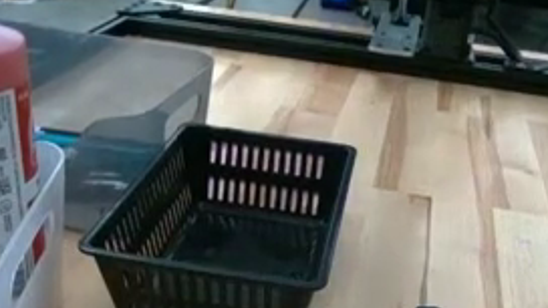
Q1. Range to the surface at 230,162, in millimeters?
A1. Approximately 421 mm

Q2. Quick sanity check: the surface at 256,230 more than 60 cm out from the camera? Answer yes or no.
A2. No

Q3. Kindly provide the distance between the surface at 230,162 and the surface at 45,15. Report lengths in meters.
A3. Approximately 3.778 m

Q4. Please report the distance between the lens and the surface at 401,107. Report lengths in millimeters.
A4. Approximately 635 mm

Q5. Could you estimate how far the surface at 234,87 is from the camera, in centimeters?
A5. Approximately 65.7 cm

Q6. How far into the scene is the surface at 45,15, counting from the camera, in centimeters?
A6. Approximately 389.1 cm

